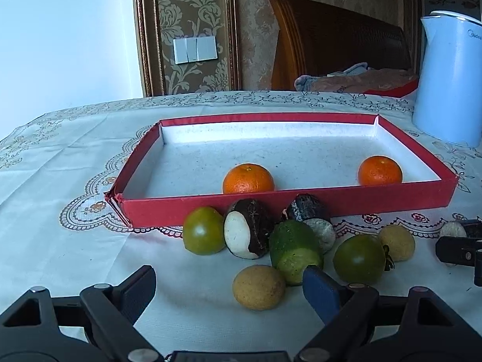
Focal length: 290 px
To reach the blue kettle, the tan round fruit at (259,287) would have to move horizontally in the image, toward the right.
Left/right direction to push the blue kettle to the red tray at (283,204): left.
the on-screen vertical direction for getting the red tray at (283,204) to the tan round fruit at (259,287) is down
Compared with the tan round fruit at (259,287), the blue kettle is, in distance from the camera, farther.
In this shot, the vertical image direction of the red tray at (283,204) with respect to the blue kettle is down.
